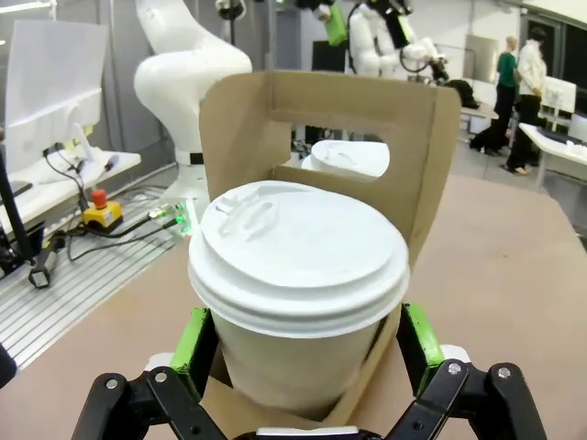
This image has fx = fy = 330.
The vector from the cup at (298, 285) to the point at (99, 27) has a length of 124 cm.
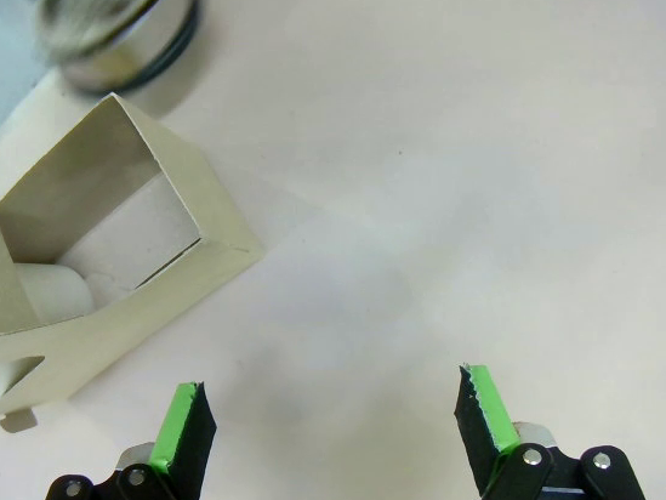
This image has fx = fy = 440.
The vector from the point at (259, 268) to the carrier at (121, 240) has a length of 10 cm.
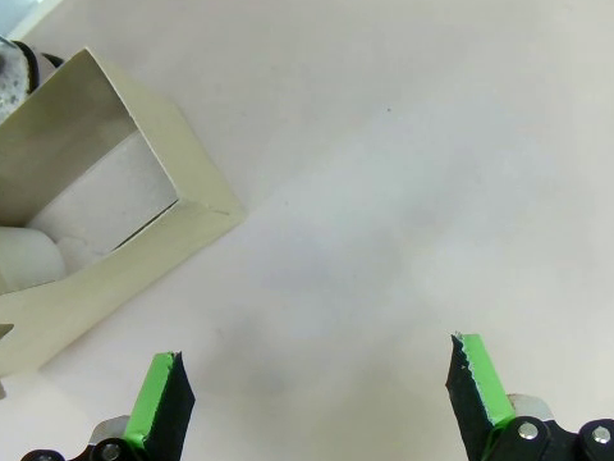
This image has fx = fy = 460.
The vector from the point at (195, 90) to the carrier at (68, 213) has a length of 11 cm.
